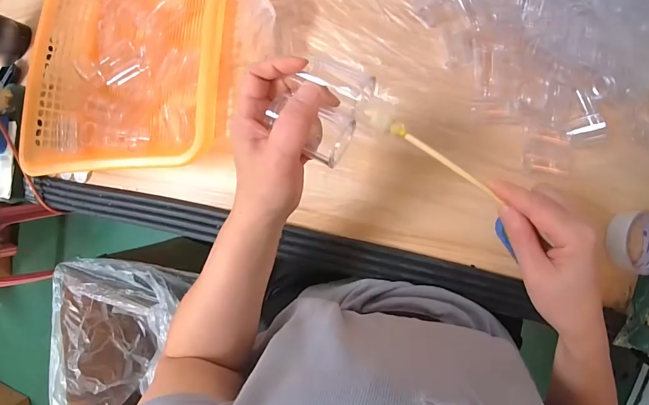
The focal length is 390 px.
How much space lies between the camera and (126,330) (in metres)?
0.757

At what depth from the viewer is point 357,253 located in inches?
17.81

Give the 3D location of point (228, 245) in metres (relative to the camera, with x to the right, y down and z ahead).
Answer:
(-0.076, 0.034, 0.302)

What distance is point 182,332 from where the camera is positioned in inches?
13.25

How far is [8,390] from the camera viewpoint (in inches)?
58.04

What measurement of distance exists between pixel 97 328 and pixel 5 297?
132.0 centimetres

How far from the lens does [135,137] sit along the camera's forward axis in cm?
48.6

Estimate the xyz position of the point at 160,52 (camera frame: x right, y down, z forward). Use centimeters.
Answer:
(-22.4, -22.3, 48.7)

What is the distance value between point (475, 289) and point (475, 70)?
0.875 feet

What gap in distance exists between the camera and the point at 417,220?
0.457 m

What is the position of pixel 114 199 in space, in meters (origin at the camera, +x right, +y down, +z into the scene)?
(-0.295, -0.014, 0.493)

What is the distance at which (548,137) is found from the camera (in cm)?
44.1

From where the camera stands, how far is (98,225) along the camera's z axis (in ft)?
4.088

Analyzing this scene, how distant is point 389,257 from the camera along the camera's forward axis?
45.0 cm
